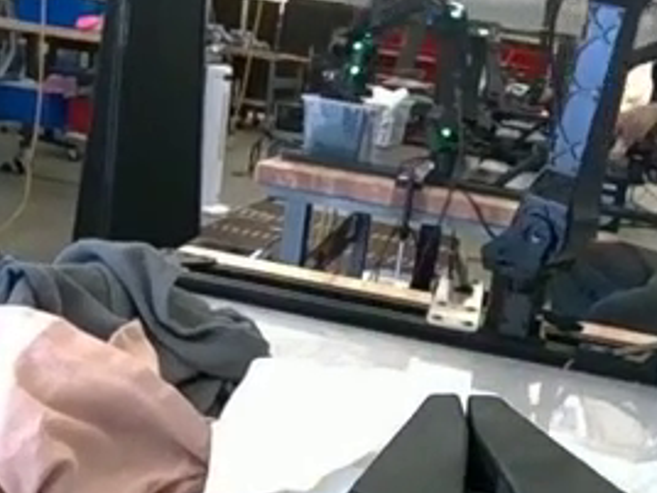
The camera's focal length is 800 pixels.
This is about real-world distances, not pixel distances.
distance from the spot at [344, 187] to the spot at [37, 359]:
1.497 m
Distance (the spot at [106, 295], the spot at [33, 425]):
0.182 m
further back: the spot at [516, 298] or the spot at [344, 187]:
the spot at [344, 187]
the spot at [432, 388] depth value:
0.645 m
